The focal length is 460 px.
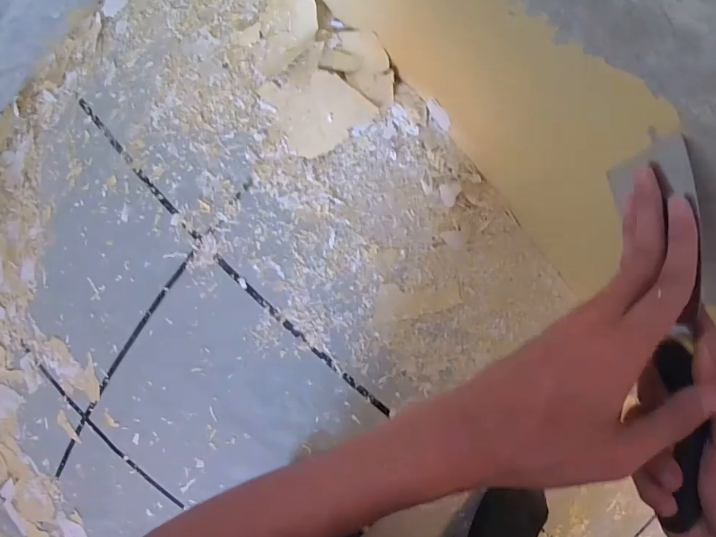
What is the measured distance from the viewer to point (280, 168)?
18.43 inches

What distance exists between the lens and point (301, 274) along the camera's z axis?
47.4 centimetres

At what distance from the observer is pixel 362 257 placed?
475 millimetres

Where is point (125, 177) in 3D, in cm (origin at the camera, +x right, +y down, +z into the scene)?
(-27.2, -11.1, 46.7)

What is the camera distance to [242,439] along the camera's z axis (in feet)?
1.586

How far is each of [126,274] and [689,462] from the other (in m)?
0.542

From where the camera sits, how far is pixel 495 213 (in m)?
0.464

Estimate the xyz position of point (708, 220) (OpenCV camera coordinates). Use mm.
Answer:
(174, -32, 180)

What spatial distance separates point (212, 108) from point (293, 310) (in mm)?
242

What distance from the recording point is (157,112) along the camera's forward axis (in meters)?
0.461

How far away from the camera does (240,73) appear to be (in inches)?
18.09

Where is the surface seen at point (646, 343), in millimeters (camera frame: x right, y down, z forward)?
(117, 28, 156)

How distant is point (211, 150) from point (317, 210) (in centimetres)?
14.0

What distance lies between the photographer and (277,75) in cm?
45.2

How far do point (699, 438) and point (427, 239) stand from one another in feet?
1.122

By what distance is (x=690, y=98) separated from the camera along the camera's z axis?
0.468ft
